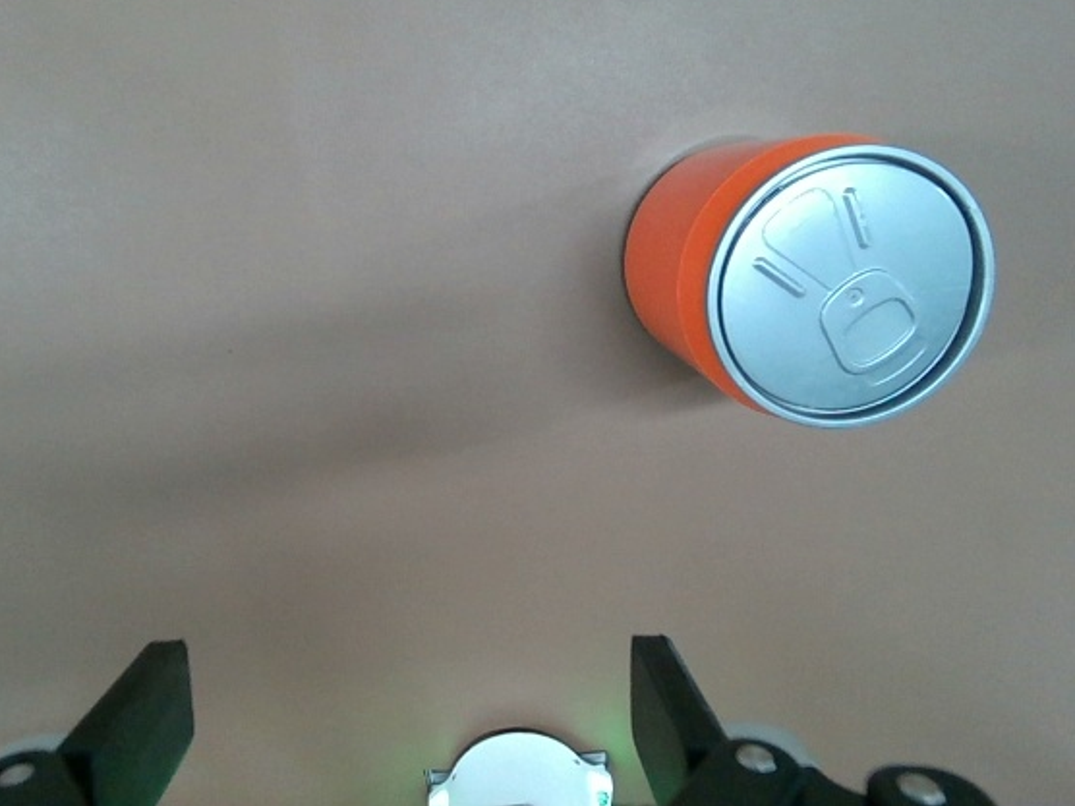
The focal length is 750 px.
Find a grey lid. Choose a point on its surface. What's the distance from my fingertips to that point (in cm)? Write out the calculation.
Where the fingertips would meet: at (411, 648), depth ≈ 16.4 cm
Grey lid: at (853, 267), depth ≈ 42.4 cm
Forward = object depth - fingertip depth = 42.4 - 16.4 = 26.0 cm
Right of the fingertips ≈ 23.4 cm
Down from the fingertips ≈ -12.2 cm
Distance = √(forward² + right² + down²) = √(26.0² + 23.4² + (-12.2)²) = 37.0 cm
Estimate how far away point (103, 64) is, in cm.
58.7
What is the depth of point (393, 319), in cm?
64.0
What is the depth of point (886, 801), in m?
0.10
